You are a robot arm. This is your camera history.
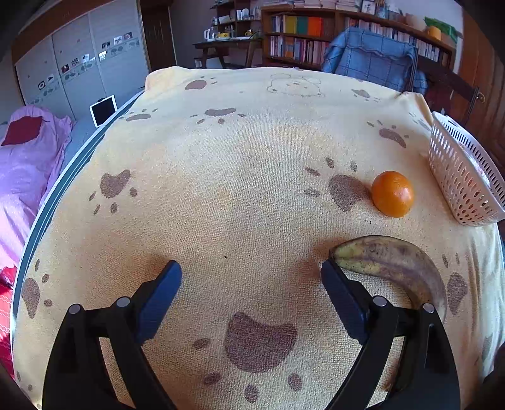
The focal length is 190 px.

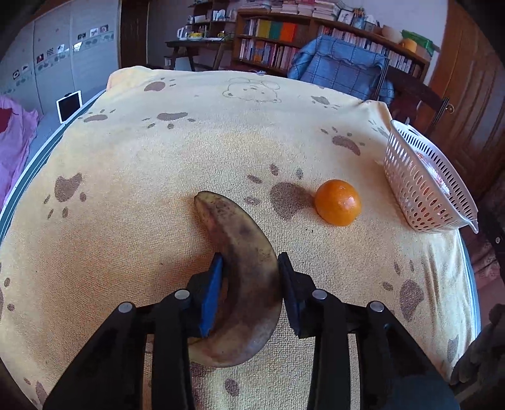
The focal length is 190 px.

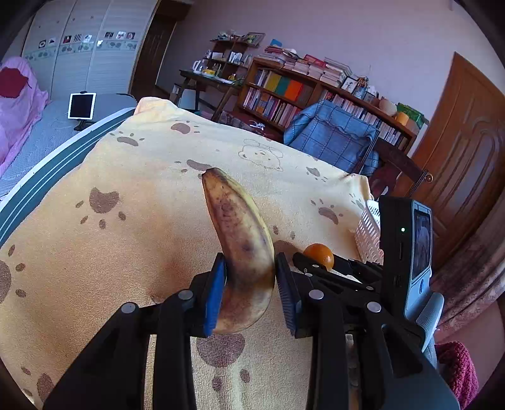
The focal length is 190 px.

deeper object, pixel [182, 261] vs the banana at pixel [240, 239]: pixel [182, 261]
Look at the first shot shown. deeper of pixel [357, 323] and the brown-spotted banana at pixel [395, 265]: the brown-spotted banana at pixel [395, 265]
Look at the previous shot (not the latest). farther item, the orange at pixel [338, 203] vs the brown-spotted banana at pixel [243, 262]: the orange
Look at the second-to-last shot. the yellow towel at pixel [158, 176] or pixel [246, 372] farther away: the yellow towel at pixel [158, 176]
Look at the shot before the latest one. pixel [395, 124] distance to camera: 19 centimetres
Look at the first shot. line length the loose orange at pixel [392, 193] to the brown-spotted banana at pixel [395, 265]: 6 centimetres
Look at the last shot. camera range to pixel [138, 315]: 6 centimetres
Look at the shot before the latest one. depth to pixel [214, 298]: 8 centimetres
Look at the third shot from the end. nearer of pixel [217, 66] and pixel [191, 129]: pixel [191, 129]
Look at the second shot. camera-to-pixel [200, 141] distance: 19 centimetres
